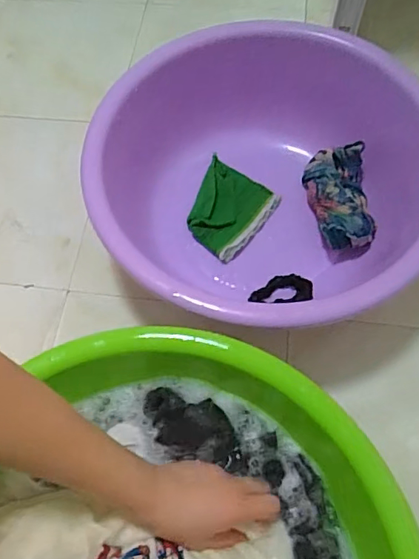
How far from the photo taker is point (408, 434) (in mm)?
607

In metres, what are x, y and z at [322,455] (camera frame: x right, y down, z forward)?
(0.116, 0.182, 0.534)

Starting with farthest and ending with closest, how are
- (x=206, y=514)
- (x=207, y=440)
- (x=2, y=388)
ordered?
(x=207, y=440) > (x=206, y=514) > (x=2, y=388)

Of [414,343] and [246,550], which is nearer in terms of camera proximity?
[246,550]

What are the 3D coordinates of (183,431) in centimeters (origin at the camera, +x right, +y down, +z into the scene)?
(-2.6, 15.1, 51.0)

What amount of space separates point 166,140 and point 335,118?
0.780 feet

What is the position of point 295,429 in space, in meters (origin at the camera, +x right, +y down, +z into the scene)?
(0.090, 0.157, 0.542)

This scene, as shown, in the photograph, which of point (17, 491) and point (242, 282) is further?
point (242, 282)

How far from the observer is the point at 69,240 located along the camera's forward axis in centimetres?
71.7

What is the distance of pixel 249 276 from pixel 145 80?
0.295 meters

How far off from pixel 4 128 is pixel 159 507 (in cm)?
65.3

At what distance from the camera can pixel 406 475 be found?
58.6 centimetres

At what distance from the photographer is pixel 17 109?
2.708 ft

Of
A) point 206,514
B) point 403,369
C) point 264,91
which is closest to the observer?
point 206,514

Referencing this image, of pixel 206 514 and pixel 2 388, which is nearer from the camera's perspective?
pixel 2 388

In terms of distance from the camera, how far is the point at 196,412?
0.512 metres

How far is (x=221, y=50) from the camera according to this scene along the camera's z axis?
26.50 inches

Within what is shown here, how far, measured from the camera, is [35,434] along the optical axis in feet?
1.135

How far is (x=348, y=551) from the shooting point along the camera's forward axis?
0.481 m

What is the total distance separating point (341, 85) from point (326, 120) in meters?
0.050

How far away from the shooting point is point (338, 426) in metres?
0.450

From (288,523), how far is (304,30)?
58.5 centimetres

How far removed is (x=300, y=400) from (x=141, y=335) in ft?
0.527
